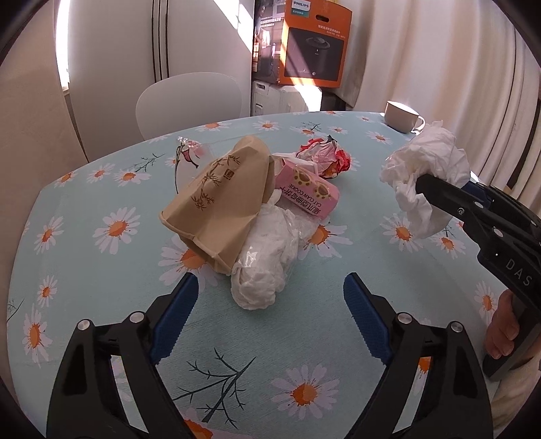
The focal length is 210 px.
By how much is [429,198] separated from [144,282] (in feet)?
0.71

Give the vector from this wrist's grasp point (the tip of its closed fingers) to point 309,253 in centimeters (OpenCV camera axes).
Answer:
(3.3, -0.6, 4.0)

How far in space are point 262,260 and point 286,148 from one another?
0.736 ft

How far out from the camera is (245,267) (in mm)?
113

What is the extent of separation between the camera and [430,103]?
620 millimetres

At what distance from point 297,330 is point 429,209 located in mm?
117

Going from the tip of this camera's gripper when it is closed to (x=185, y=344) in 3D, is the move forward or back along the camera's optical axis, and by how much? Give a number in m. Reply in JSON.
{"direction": "back", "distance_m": 0.019}

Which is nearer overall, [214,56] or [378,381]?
[378,381]

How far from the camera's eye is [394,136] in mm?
413

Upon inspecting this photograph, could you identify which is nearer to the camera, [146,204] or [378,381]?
[378,381]

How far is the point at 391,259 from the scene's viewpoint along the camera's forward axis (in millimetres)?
169

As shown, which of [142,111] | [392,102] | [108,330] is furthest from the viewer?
[142,111]

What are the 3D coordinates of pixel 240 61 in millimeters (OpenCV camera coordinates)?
(-161, -863, 883)

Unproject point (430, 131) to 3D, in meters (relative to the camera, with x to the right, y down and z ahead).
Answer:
(0.111, -0.061, 0.103)

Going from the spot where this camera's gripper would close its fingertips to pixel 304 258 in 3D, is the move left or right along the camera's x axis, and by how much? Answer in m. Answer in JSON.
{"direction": "right", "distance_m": 0.028}

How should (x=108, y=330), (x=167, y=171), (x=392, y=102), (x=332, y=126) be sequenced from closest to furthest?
1. (x=108, y=330)
2. (x=167, y=171)
3. (x=332, y=126)
4. (x=392, y=102)

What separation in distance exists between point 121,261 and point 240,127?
0.30 metres

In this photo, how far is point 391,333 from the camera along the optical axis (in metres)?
0.06

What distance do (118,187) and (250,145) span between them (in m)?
0.21

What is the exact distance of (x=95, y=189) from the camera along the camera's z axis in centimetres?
21.4

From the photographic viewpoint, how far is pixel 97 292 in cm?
12.3

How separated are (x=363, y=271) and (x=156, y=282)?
0.556 ft

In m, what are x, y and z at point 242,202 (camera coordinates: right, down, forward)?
(-0.016, -0.010, 0.121)

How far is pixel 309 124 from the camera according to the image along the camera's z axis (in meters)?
0.38

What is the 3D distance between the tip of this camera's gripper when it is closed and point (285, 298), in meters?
0.03

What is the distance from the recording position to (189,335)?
0.12 m

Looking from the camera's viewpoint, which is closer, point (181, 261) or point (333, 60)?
point (181, 261)
